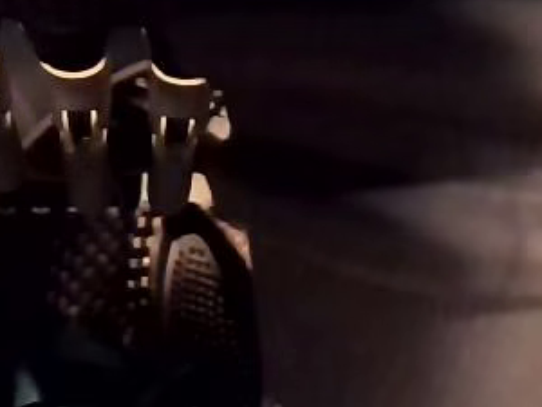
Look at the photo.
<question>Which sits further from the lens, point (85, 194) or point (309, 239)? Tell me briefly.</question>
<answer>It would be point (85, 194).</answer>
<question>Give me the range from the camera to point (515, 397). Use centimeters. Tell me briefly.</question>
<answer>6.2 cm or so.</answer>
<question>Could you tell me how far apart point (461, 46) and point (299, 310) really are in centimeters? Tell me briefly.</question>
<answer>It's about 3.1 cm.</answer>
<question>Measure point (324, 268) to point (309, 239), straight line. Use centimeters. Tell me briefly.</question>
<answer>0.4 cm</answer>
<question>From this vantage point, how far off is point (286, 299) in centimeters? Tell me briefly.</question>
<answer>Close to 6.5 cm.</answer>
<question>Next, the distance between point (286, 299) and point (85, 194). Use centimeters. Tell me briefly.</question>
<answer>Approximately 7.9 cm.</answer>
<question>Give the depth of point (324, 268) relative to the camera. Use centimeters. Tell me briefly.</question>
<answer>The depth is 6.0 cm.</answer>
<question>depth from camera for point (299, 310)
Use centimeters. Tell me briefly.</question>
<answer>Close to 6.4 cm.</answer>
